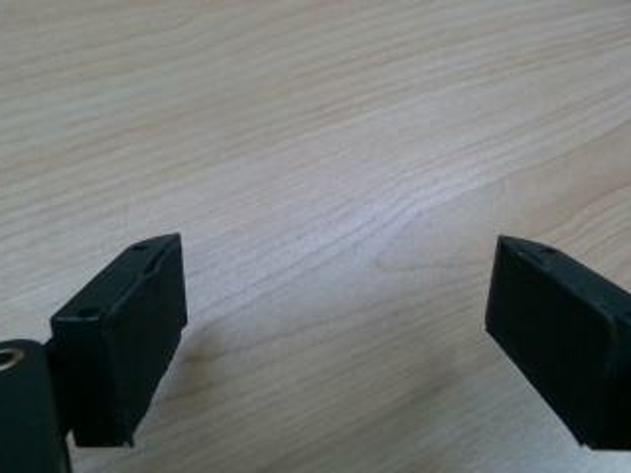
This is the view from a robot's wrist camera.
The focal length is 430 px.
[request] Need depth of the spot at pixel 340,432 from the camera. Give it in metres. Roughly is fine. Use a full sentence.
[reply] Along the camera's viewing axis, the spot at pixel 340,432 is 0.10 m out.
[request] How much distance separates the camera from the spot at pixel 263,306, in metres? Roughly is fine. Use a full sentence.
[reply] The range from the camera to the spot at pixel 263,306 is 0.12 m.
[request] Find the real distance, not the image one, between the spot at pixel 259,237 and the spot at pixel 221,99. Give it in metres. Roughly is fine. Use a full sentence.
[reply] The distance separating the spot at pixel 259,237 and the spot at pixel 221,99 is roughly 0.06 m.
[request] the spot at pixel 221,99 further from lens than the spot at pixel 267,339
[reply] yep
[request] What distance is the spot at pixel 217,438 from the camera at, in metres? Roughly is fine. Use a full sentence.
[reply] Relative to the camera, the spot at pixel 217,438 sits at a depth of 0.10 m.
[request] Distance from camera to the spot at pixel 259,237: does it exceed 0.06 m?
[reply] yep
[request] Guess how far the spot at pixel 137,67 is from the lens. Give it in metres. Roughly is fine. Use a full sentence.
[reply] In this image, the depth of the spot at pixel 137,67 is roughly 0.16 m.
